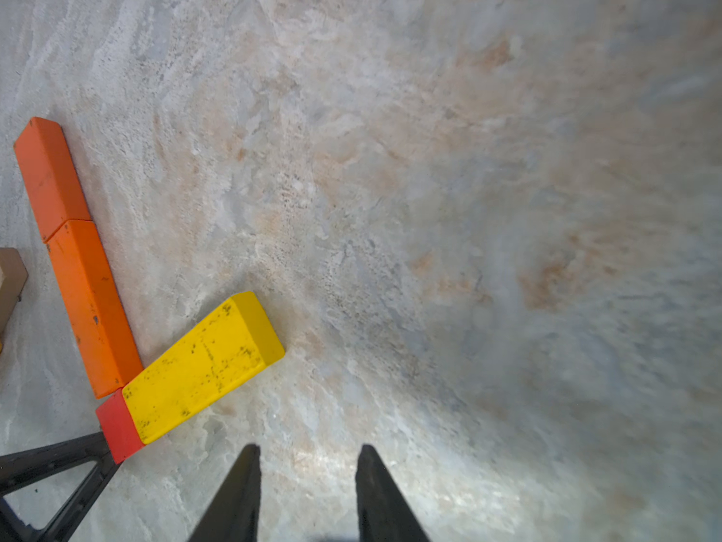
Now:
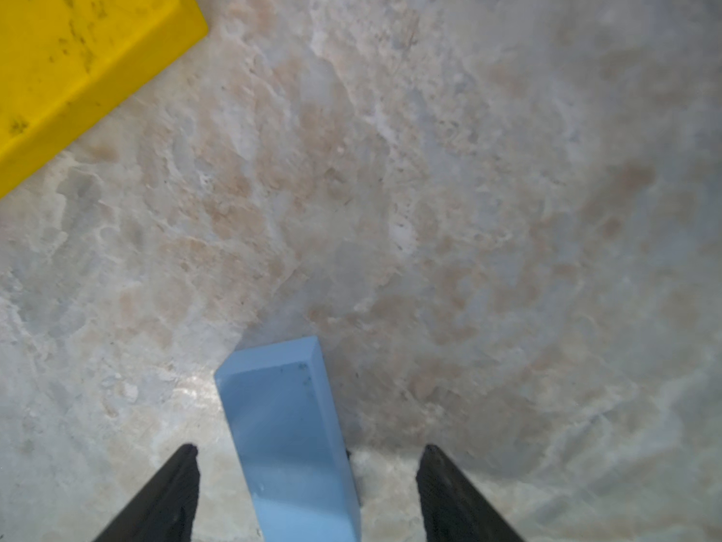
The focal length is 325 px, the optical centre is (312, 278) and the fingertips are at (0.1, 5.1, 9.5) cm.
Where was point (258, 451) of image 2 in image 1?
out of view
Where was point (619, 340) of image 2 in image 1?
out of view
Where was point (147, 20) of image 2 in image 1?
[248, 372]
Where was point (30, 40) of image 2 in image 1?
[192, 372]
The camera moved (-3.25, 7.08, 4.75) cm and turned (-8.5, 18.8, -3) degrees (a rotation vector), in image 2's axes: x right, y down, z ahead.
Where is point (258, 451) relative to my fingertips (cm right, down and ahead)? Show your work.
In image 1: out of view, so can't triangulate
Estimated depth ~ 9.4 cm
Right of the camera ~ -1.5 cm
Down from the camera ~ 4.7 cm
From the fingertips = (right, down, depth) - fingertips = (-1.5, 4.7, 9.4) - (0.1, 5.1, 9.5) = (-1.6, -0.4, -0.1) cm
Between the fingers? yes
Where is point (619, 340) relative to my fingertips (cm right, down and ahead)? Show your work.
In image 1: out of view, so can't triangulate
Estimated depth ~ 8.8 cm
Right of the camera = (x - centre x) * depth / focal length = (619 - 312) * 8.8 / 325 = 8.3 cm
Down from the camera = (y - centre y) * depth / focal length = (340 - 278) * 8.8 / 325 = 1.7 cm
From the fingertips = (right, down, depth) - fingertips = (8.3, 1.7, 8.8) - (0.1, 5.1, 9.5) = (8.2, -3.4, -0.7) cm
Between the fingers? no
